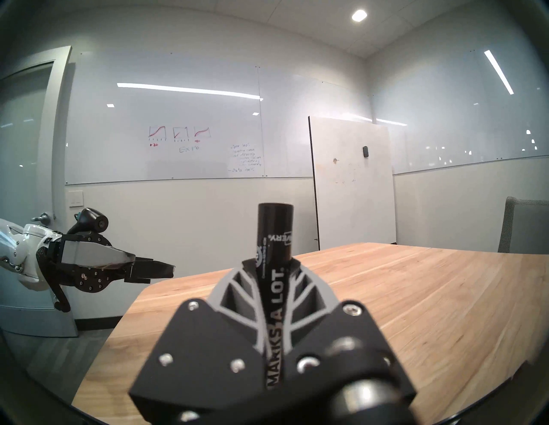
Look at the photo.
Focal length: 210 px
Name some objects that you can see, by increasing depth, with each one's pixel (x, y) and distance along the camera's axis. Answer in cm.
1. white light switch: [75, 198]; 142.9 cm
2. white board panel: [132, 115]; 162.2 cm
3. white door: [353, 177]; 225.8 cm
4. white board panel: [289, 99]; 227.2 cm

